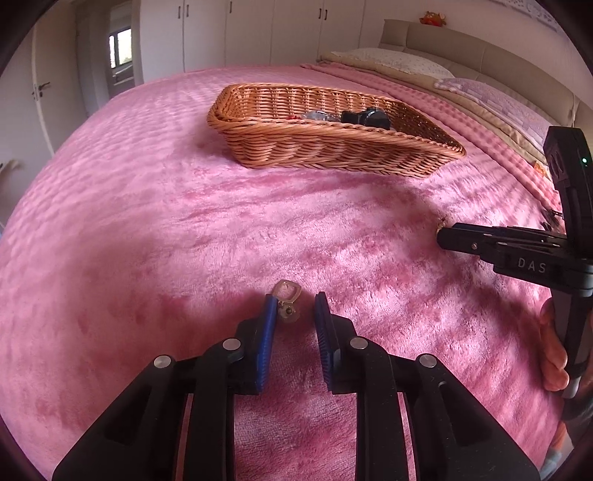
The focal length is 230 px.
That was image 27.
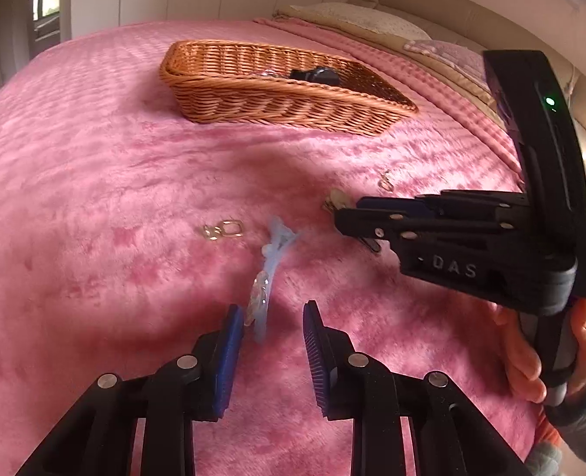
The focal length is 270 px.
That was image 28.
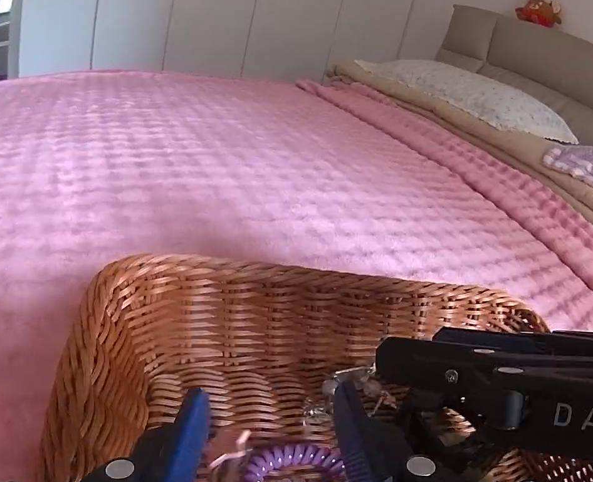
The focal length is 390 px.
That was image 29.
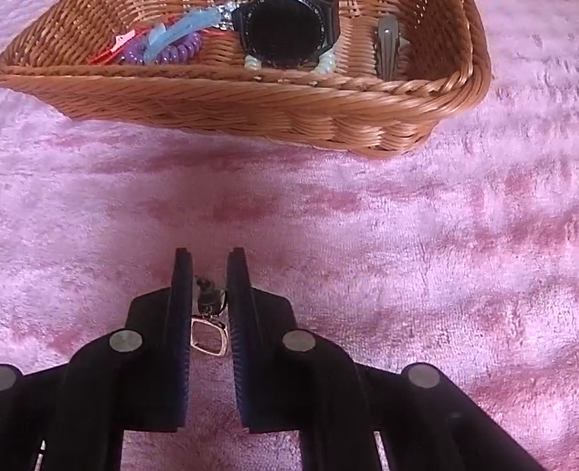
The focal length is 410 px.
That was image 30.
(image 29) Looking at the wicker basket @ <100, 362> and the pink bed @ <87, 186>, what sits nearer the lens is the wicker basket.
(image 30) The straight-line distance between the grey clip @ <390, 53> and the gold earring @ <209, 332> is 186 millimeters.
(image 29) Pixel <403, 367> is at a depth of 137 millimeters.
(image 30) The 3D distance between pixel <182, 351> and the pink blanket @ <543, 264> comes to 151 millimeters.
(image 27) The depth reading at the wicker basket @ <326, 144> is 190 millimeters.
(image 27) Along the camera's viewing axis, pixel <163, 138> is 254 millimeters out.
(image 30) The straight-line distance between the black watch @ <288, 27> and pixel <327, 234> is 114 millimeters.
